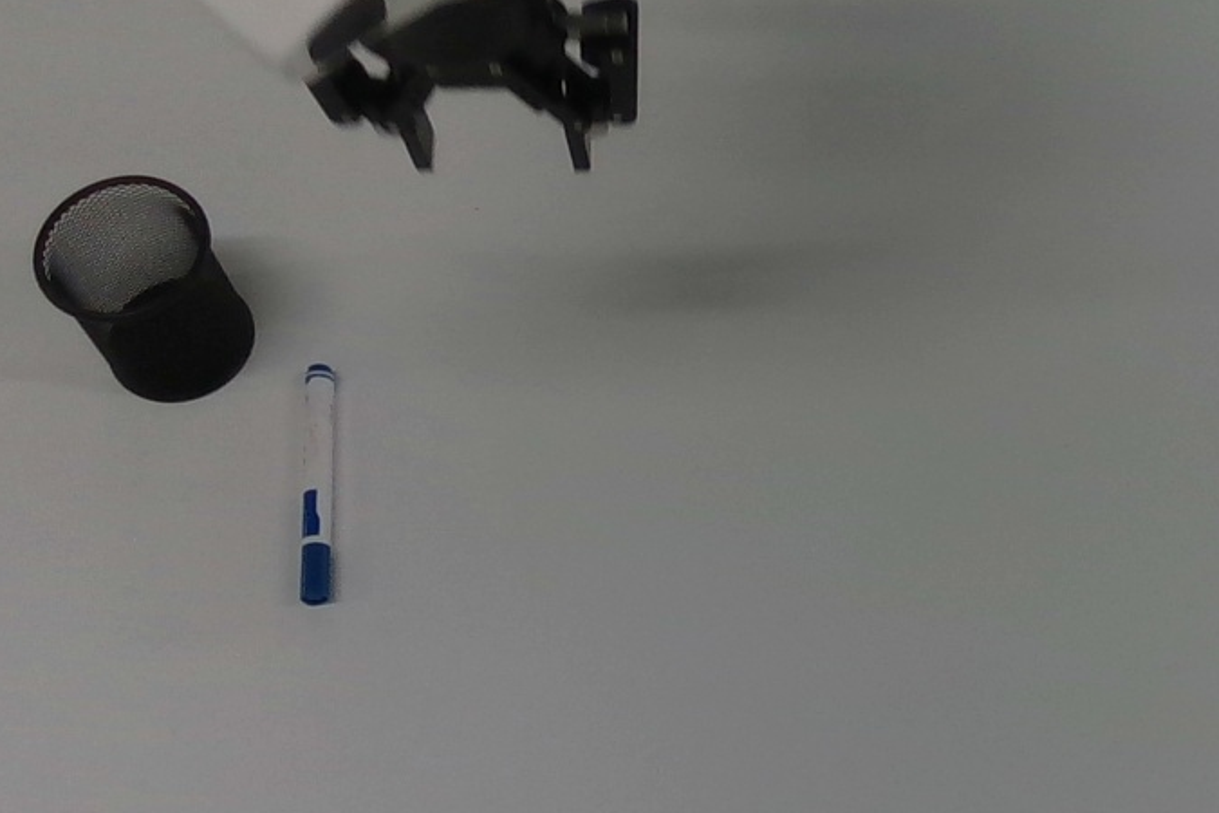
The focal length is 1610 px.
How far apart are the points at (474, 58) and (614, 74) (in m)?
0.070
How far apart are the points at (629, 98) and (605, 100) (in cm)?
1.0
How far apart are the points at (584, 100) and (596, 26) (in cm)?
5.3
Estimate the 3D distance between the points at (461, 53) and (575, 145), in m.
0.115
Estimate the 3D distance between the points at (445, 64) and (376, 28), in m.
0.028
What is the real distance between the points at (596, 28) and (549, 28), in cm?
1.9
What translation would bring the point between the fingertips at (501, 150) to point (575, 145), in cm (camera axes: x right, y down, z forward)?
3.8, 0.3, -2.4
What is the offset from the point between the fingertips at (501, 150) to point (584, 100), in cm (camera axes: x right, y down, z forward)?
4.6, -1.2, -4.8
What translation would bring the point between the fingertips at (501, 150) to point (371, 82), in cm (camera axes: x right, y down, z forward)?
-4.6, -1.9, -5.0
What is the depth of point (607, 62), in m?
0.654
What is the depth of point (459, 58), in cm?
60.8
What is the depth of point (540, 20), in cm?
63.3
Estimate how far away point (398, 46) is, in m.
0.604
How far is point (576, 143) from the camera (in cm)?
71.5
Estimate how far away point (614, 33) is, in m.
0.644
